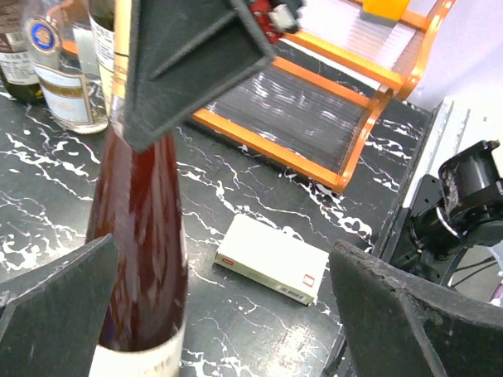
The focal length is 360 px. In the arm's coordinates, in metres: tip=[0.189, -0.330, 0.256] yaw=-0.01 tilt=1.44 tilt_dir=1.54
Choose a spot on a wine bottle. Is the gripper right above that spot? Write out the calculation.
Wine bottle: at (136, 207)
Going straight down, the gripper lands at: (181, 348)
Gap right in the image ≈ -0.040 m
Gap up in the image ≈ 0.034 m
Image right, in the arm's axes = (cos(yaw), sin(yaw)) = (cos(-0.01), sin(-0.01)) = (1.000, -0.010)
Image up, in the arm's axes = (-sin(yaw), cos(yaw)) = (0.010, 1.000)
Move = gap right · image right + gap up · image up = -0.040 · (1.000, -0.010) + 0.034 · (0.010, 1.000) = (-0.040, 0.034) m
Target = tip + move = (0.189, -0.330) + (-0.040, 0.034) = (0.149, -0.296) m
Length of the move = √((-0.040)² + 0.034²) = 0.052 m
Lined up (within 0.02 m)? 0.052 ≥ 0.02, so no
